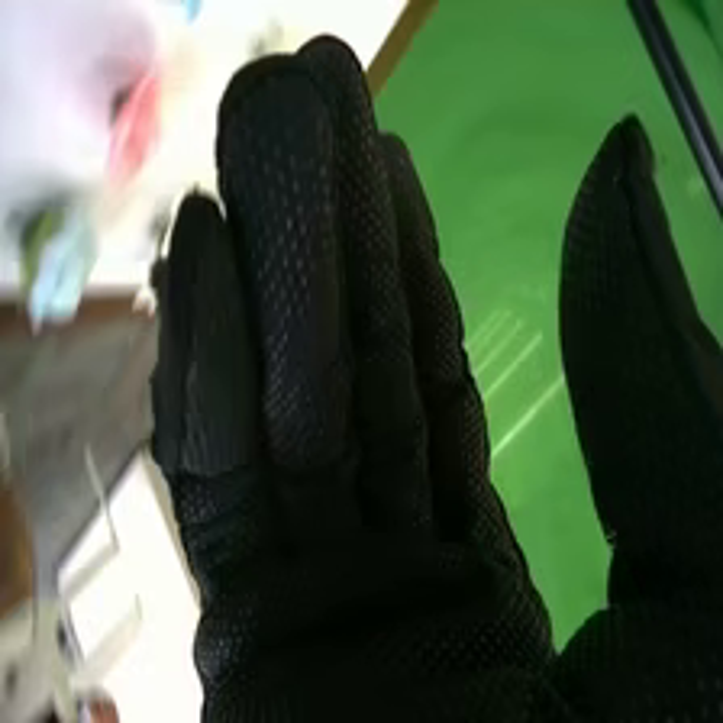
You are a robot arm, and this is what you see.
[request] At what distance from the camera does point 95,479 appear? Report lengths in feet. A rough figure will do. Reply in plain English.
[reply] It's roughly 8 feet from the lens.
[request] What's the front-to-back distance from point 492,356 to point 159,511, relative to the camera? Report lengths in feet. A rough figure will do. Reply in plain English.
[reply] 5 feet, approximately.
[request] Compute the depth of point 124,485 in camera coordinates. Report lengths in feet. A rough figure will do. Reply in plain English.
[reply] Depth: 9 feet.
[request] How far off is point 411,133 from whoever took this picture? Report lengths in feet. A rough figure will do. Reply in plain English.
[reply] About 4 feet.
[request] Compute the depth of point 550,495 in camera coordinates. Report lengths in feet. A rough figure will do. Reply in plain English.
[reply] Depth: 4 feet.
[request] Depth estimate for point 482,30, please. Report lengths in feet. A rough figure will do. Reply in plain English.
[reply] I'd say 4 feet.
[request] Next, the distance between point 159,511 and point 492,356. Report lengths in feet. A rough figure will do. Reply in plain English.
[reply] Approximately 9 feet.
